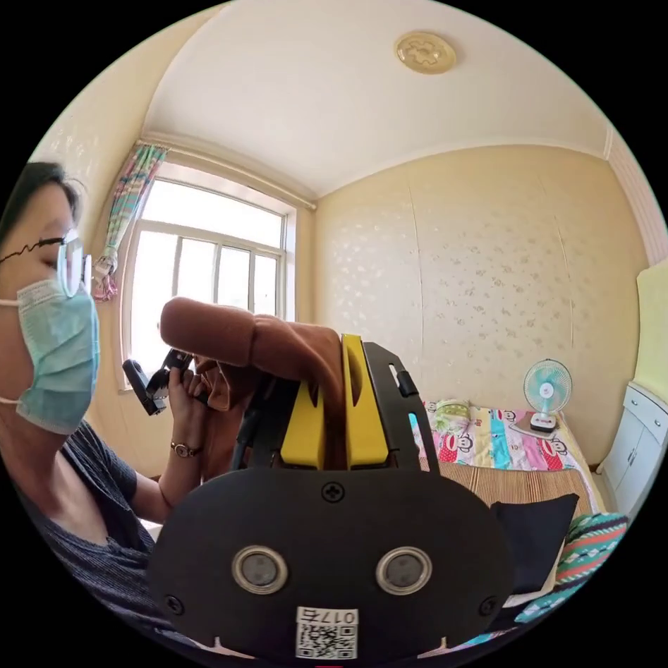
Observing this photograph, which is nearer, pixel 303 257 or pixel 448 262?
pixel 448 262

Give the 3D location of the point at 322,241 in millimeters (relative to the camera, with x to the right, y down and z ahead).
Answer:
(-154, -1277, 2596)

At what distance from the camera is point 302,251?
101.96 inches

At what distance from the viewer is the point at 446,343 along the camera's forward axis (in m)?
1.685

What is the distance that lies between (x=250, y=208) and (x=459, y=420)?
10.641 feet

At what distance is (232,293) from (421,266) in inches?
81.18

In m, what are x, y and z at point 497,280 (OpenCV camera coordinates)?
(1.434, -0.485, 1.368)

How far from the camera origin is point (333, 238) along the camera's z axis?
2.488m

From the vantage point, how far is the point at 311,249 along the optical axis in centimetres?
269.1

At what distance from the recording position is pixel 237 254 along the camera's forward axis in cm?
214.3

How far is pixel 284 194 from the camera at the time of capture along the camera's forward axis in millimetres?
2208

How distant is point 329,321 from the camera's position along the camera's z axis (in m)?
2.555

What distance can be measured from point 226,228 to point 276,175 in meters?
0.945

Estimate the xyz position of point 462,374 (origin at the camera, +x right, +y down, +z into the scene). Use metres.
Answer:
(1.183, 0.365, 1.587)

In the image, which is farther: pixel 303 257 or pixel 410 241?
pixel 303 257

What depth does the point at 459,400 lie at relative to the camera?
5.067ft

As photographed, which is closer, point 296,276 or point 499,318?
point 499,318

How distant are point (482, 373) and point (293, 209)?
2.979 meters

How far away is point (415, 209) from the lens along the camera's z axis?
179.2 centimetres

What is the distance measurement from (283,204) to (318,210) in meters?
0.558

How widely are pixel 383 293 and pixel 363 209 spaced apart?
3.634ft
